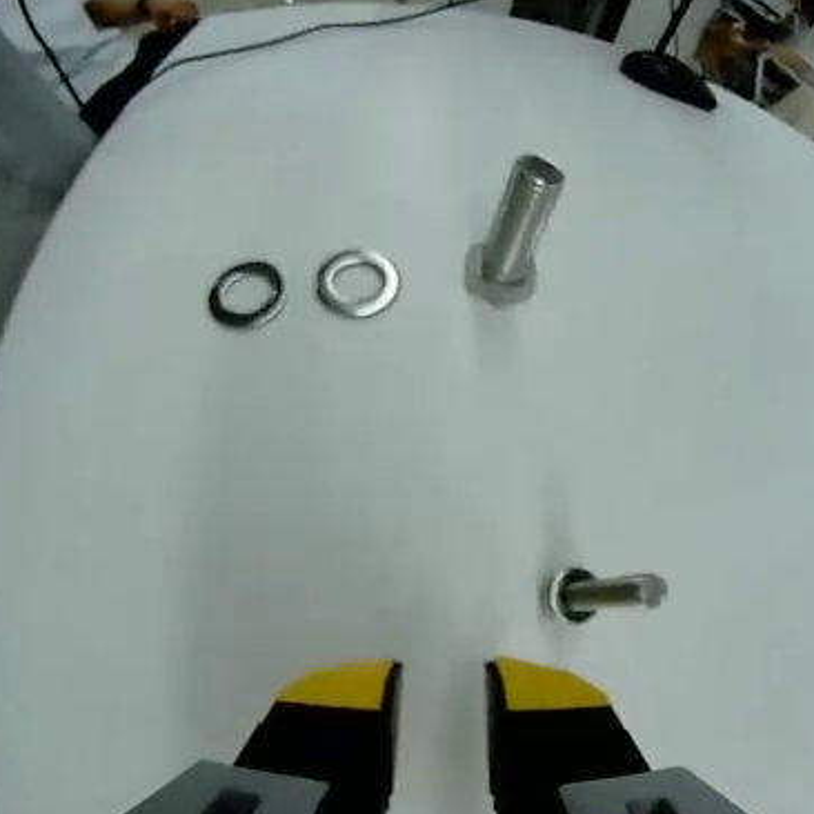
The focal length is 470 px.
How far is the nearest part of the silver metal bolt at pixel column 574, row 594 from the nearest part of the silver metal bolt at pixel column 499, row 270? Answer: 4.3 inches
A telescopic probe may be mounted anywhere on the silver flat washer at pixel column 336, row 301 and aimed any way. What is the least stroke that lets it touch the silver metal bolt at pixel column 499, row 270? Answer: 1.1 inches
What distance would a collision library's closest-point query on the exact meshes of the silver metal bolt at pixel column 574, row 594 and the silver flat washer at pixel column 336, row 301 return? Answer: 4.8 inches
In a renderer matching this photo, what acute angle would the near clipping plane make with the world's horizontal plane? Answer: 24°
